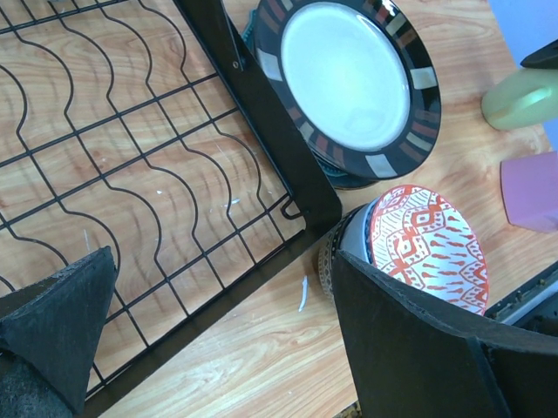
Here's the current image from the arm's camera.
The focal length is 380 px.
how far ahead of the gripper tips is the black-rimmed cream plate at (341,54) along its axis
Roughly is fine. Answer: Estimated 11 inches.
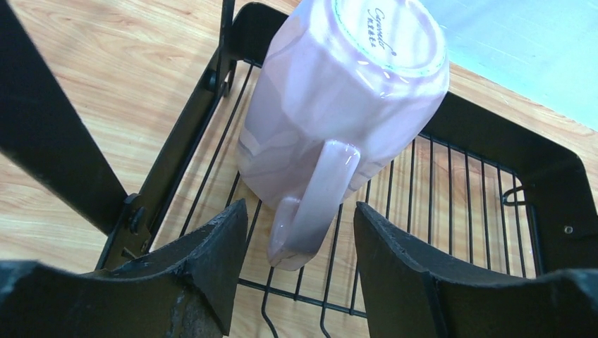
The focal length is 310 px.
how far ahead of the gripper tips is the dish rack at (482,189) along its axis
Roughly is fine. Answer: Estimated 3 inches.
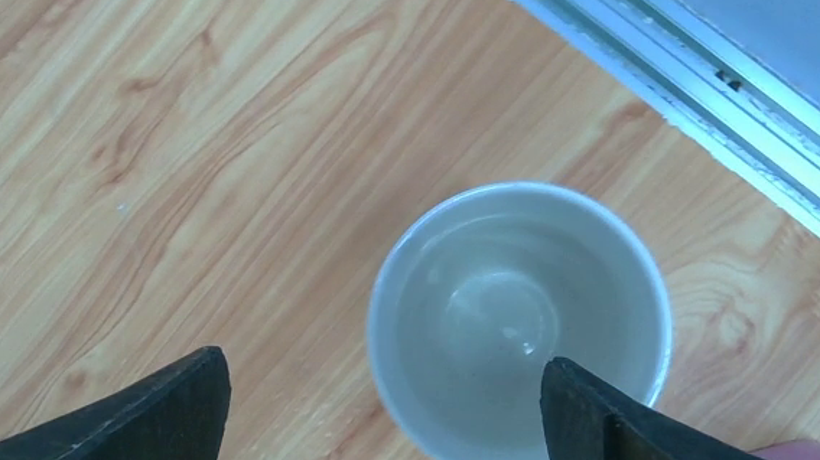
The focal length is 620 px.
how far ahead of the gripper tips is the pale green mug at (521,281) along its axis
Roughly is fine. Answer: Estimated 3 inches.
